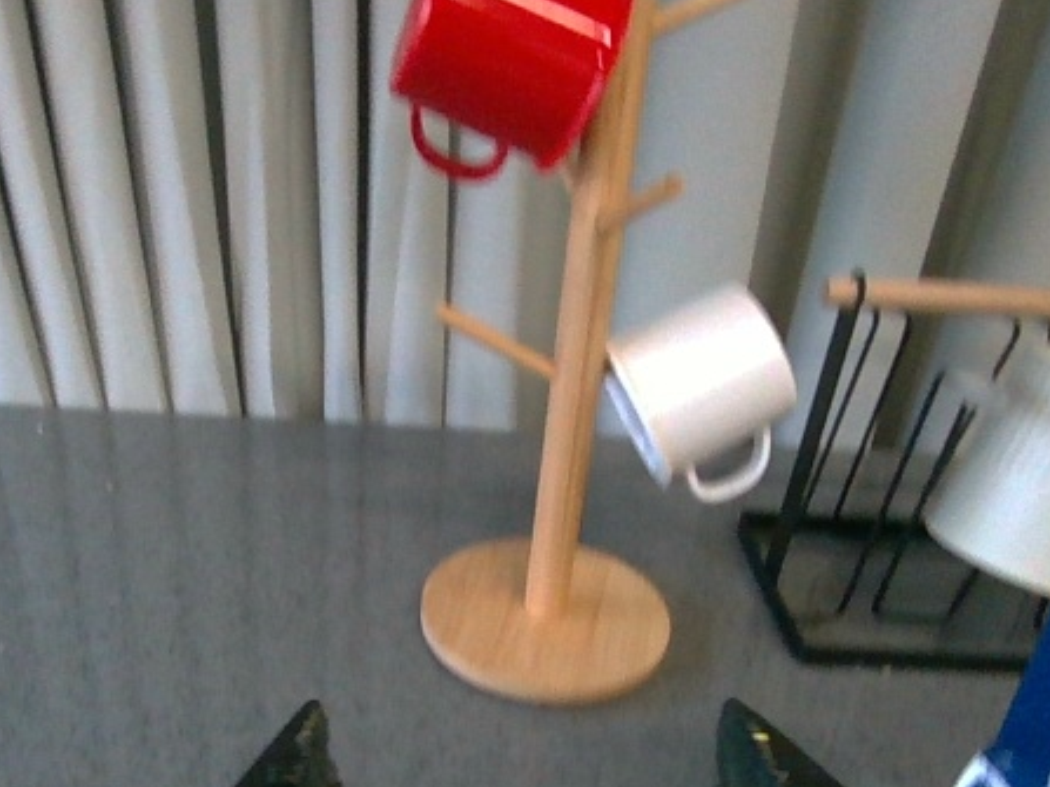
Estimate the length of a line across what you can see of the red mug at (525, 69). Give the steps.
Actual size ~ 6.9 cm
Opposite edges: (407, 26), (599, 96)
Apparent size = sqrt((599 - 407)**2 + (96 - 26)**2) = 204 px
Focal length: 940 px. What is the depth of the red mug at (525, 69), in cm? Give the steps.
Depth = focal length * actual size / apparent size = 940 * 6.9 / 204 = 31.8 cm
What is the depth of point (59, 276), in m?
0.625
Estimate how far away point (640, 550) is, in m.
0.558
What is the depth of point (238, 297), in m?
0.637
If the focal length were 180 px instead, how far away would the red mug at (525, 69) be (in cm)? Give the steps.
Depth = focal length * actual size / apparent size = 180 * 6.9 / 204 = 6.1 cm
